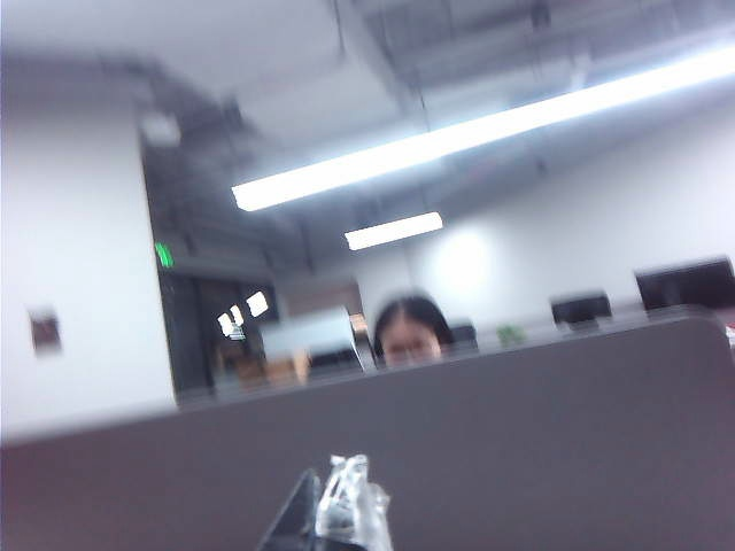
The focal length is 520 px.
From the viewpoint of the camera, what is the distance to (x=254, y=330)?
4940mm

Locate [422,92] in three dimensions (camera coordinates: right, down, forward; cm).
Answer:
(36.6, -138.6, 399.3)

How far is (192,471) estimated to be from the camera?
0.769m

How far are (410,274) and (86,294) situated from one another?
8.399 ft

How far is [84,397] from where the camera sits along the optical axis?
2915 millimetres

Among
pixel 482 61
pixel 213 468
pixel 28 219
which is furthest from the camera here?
pixel 482 61

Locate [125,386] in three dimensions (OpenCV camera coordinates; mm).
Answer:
(-1478, 669, 3125)

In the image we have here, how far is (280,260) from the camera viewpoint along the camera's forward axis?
533.0 centimetres

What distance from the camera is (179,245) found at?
4397 mm

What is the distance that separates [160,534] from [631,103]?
4.316 meters

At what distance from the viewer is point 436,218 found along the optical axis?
15.025 feet

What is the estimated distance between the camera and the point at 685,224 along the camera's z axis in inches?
149.55

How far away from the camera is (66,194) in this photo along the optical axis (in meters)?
3.072

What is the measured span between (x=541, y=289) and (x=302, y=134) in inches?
90.15

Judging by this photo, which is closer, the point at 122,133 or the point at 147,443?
the point at 147,443

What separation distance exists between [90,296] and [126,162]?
954 millimetres

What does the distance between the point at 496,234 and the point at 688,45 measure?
6.070ft

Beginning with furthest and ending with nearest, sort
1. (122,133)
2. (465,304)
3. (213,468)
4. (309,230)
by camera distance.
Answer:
(309,230)
(465,304)
(122,133)
(213,468)

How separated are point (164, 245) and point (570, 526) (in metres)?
4.196

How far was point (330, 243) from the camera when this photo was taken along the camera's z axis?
513.1 cm

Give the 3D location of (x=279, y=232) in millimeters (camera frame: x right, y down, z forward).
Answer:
(-969, -426, 5352)

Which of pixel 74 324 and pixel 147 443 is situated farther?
pixel 74 324

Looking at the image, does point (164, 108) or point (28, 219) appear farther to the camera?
point (164, 108)
